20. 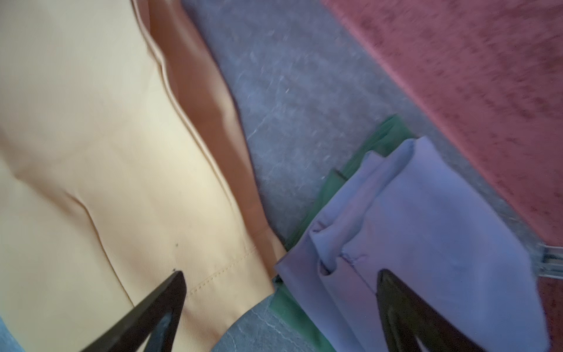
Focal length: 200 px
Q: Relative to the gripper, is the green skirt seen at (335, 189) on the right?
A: Yep.
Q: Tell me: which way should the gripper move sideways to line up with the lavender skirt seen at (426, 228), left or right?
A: Right.
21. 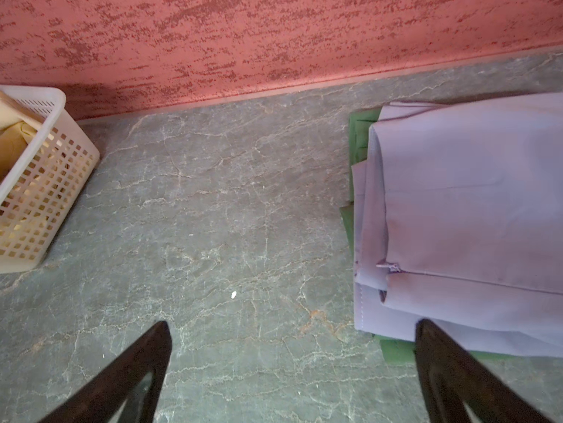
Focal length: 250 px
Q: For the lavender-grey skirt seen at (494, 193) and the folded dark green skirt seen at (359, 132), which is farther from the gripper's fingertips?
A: The folded dark green skirt.
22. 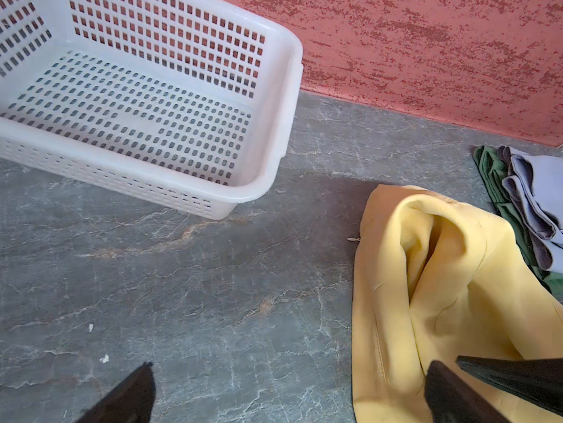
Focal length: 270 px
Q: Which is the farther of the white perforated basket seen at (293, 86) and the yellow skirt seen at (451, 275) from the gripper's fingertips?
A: The white perforated basket.
